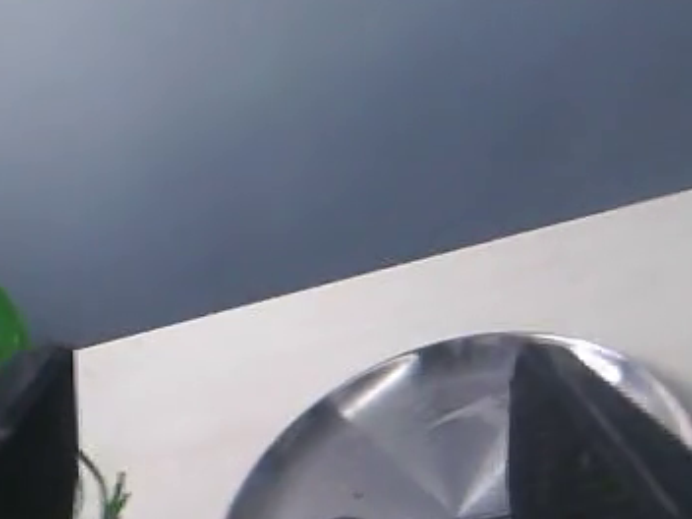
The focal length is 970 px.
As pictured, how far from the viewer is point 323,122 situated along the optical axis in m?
1.001

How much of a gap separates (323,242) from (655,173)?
0.357 meters

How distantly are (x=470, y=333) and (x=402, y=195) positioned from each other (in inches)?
16.16

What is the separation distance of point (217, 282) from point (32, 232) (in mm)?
216

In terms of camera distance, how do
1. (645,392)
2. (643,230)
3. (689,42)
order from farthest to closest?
(689,42) → (643,230) → (645,392)

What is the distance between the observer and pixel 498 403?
57.7cm

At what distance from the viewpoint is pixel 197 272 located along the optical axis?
1.102 meters

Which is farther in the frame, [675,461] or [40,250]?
[40,250]

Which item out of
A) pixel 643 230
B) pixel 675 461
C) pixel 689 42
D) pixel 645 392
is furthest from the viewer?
pixel 689 42

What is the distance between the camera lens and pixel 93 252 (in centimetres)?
109.5

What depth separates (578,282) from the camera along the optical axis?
0.654 meters

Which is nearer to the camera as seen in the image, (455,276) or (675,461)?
(675,461)

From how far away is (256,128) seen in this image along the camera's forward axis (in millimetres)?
1008

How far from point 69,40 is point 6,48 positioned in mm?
68

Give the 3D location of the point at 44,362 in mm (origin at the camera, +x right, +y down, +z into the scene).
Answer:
(-33, 11, 107)

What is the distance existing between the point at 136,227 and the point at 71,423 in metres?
0.979

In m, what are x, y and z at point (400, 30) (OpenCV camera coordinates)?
(0.054, -0.227, 0.945)

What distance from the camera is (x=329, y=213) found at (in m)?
1.058

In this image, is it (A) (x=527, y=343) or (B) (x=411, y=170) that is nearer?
(A) (x=527, y=343)

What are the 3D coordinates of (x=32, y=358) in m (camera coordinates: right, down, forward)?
(-0.035, 0.011, 0.109)

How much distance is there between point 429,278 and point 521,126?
0.330 m

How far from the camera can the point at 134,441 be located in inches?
27.39

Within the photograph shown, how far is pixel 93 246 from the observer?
1091 mm
